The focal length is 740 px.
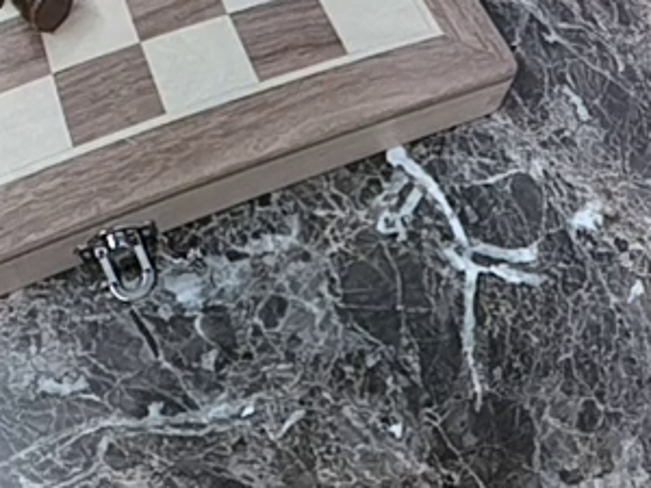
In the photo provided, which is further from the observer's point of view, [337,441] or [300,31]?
[300,31]

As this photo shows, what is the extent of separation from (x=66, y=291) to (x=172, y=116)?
6.5 cm

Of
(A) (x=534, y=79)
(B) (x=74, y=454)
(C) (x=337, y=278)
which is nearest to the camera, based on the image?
(B) (x=74, y=454)

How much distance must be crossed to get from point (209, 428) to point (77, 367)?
0.045m

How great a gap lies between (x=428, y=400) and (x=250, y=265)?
69 millimetres

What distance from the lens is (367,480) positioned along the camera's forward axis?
21.2cm

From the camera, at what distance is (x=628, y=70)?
274 millimetres

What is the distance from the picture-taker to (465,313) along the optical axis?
0.233 meters

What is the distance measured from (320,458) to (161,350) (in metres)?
0.058

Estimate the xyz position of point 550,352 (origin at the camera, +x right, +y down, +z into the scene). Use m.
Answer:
(0.072, 0.035, 0.229)

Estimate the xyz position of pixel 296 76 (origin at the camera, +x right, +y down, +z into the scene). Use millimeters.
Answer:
(-9, -53, 231)

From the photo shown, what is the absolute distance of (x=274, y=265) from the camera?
235mm

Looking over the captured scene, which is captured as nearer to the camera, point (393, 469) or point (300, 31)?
point (393, 469)

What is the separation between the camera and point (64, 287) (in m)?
0.227

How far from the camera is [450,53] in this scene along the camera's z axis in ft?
0.783

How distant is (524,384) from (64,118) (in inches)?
6.55

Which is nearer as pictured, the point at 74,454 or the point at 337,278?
the point at 74,454

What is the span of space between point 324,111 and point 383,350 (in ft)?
0.248

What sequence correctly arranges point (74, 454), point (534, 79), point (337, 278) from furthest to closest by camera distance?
1. point (534, 79)
2. point (337, 278)
3. point (74, 454)

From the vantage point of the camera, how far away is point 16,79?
0.225 metres

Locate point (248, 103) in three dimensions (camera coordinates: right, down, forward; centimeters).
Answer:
(-2.4, -4.3, 22.7)

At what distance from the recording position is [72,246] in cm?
21.6

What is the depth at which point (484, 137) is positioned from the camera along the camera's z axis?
10.10 inches
